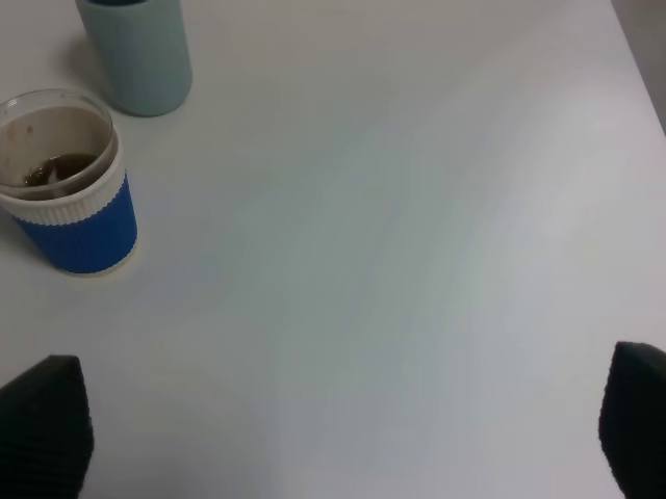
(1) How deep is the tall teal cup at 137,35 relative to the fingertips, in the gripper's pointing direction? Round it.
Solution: About 32 cm.
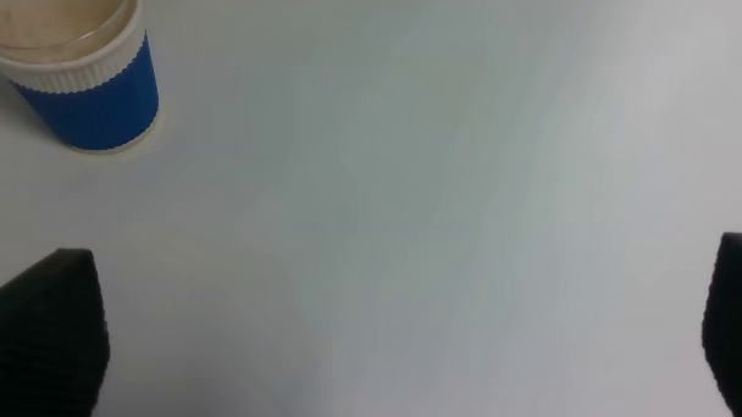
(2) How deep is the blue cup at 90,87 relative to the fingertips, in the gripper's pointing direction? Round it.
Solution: About 21 cm.
